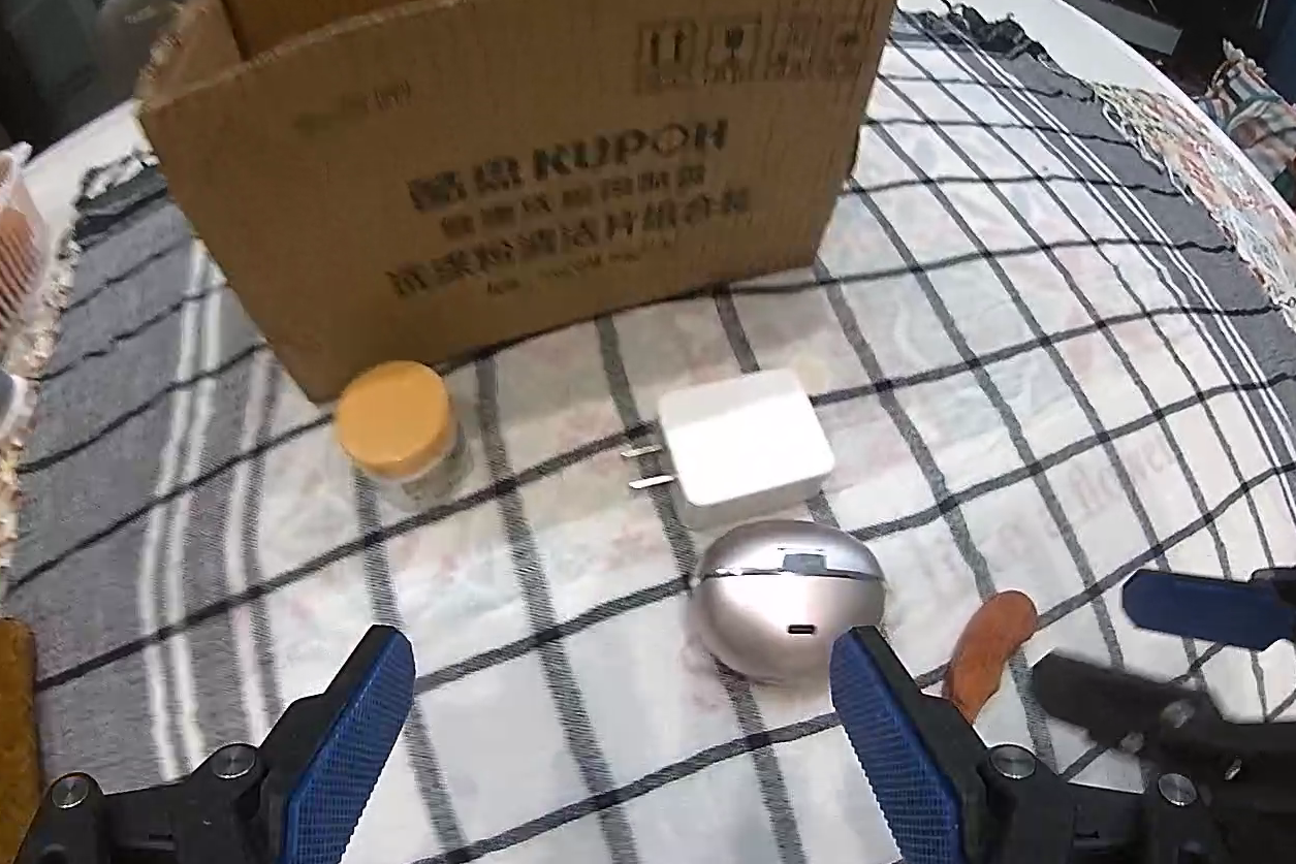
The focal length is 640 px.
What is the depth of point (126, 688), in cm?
18.6
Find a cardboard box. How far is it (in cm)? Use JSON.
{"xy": [436, 131], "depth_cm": 15.3}
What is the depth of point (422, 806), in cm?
17.6
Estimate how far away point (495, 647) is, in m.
0.200
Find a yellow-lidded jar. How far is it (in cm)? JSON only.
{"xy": [397, 420], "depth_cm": 19.4}
